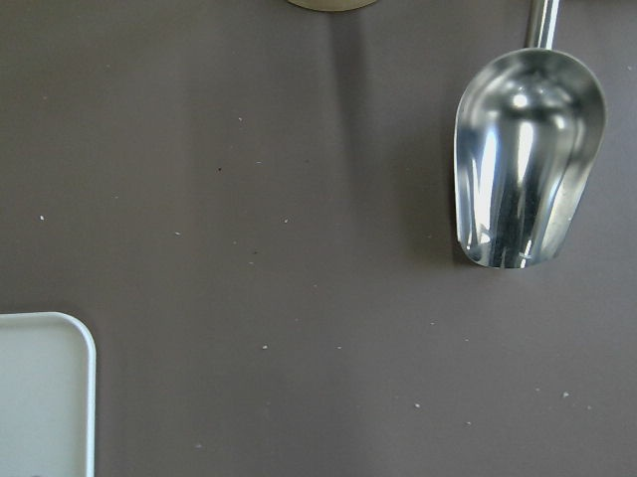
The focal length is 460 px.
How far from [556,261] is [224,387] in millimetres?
259

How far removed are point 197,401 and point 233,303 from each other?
0.077 metres

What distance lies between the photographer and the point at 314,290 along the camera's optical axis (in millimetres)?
345

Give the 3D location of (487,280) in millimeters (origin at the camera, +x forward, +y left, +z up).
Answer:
(335, -122, -32)

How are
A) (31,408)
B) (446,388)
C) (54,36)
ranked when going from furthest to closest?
1. (54,36)
2. (31,408)
3. (446,388)

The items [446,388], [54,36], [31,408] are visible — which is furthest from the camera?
[54,36]

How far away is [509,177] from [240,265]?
0.205m

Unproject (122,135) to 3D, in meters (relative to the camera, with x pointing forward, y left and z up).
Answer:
(0.375, 0.160, 0.083)

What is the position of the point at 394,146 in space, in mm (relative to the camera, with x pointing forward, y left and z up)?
(354, -58, 70)

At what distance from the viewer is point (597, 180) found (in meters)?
0.337

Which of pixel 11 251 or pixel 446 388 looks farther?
pixel 11 251

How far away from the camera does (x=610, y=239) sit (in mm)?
331

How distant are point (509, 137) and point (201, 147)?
0.760 ft

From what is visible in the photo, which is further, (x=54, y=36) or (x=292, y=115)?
(x=54, y=36)

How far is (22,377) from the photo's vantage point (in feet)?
1.159

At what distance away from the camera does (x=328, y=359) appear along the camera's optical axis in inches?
13.27

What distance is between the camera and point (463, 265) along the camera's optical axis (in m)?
0.337

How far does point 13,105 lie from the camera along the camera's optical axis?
38.7cm

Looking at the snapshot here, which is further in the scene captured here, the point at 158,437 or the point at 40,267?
the point at 40,267

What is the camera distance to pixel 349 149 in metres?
0.356

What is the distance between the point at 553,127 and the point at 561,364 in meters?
0.165

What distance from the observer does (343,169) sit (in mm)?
355

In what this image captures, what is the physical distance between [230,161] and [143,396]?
0.625ft
